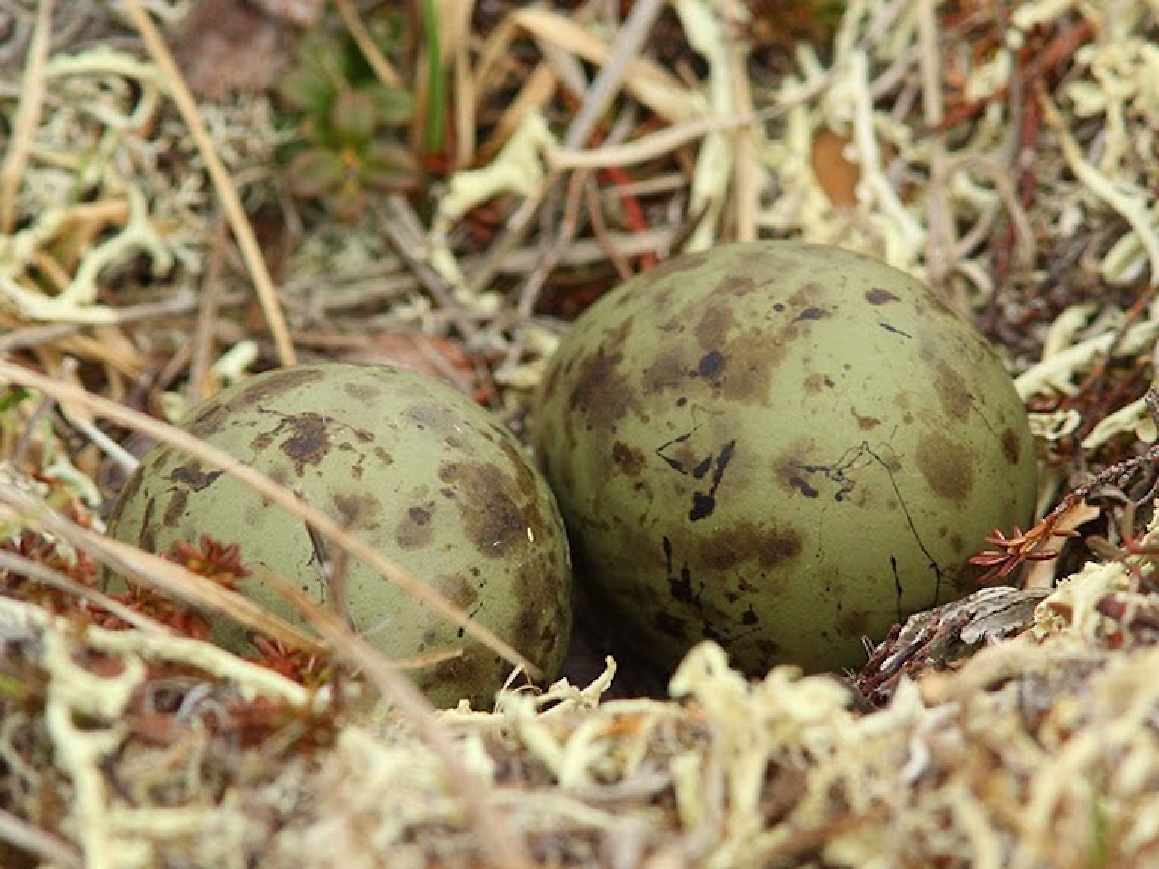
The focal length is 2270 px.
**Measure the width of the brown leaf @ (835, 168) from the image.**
0.5 cm

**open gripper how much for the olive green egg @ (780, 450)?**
4.4 cm

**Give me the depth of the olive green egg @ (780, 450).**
22.8 cm

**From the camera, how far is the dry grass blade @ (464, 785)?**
17.3 cm

